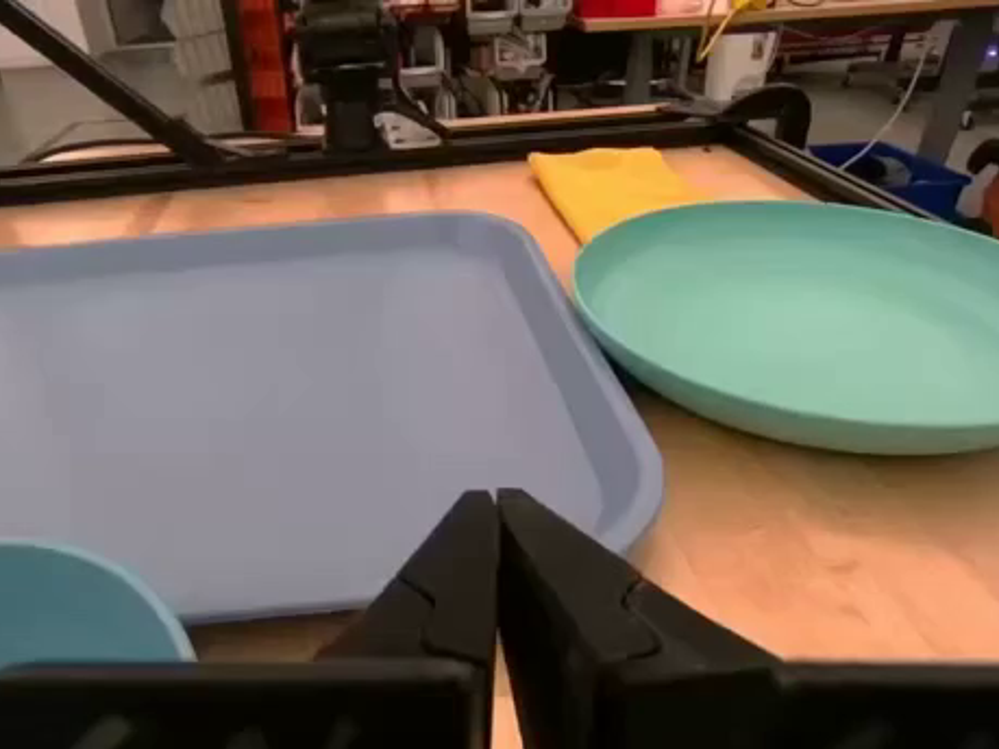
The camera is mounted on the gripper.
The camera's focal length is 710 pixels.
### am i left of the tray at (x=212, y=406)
no

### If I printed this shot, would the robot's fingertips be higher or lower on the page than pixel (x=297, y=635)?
higher

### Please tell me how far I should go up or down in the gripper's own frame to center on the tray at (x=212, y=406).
down 3.0 inches

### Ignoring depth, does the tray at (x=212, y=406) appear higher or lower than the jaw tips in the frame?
higher

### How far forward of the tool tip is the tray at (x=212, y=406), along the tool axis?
9.5 inches

